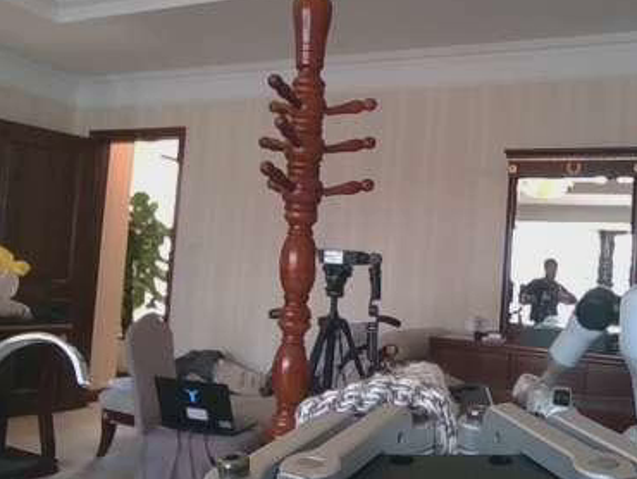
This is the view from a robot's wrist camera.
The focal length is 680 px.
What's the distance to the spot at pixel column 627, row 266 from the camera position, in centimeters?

326.7cm

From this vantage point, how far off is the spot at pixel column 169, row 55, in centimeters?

462.0cm

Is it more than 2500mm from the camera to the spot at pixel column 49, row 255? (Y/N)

Y

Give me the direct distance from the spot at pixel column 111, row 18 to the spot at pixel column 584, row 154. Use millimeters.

2728mm

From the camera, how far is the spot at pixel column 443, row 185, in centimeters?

387.8cm

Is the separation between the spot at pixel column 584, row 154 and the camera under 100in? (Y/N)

N

